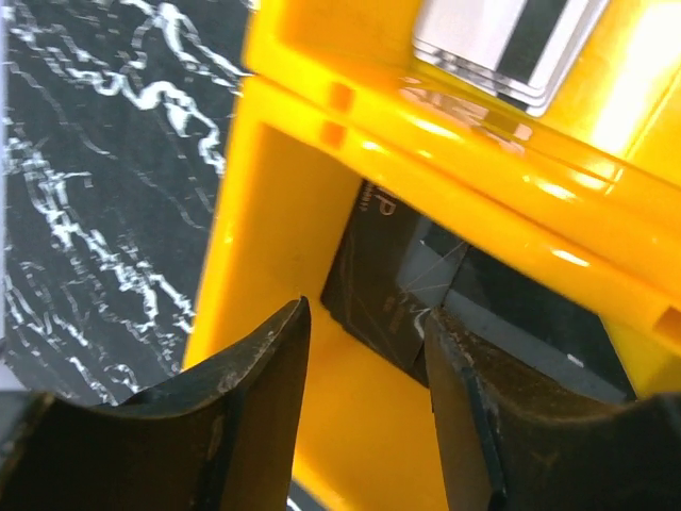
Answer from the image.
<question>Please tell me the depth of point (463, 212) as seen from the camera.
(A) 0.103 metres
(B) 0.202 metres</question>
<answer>A</answer>
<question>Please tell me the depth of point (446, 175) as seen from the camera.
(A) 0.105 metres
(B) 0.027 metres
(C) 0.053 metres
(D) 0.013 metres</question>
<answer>A</answer>
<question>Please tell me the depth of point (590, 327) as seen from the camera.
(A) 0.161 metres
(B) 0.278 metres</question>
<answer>A</answer>
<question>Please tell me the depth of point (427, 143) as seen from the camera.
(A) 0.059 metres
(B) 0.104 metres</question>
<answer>B</answer>
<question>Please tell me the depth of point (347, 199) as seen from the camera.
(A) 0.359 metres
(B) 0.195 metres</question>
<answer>B</answer>
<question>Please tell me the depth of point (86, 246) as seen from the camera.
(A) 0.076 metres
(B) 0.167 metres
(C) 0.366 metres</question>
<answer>C</answer>
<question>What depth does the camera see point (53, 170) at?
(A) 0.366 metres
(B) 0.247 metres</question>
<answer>A</answer>
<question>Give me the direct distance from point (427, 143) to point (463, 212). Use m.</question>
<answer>0.018 metres</answer>
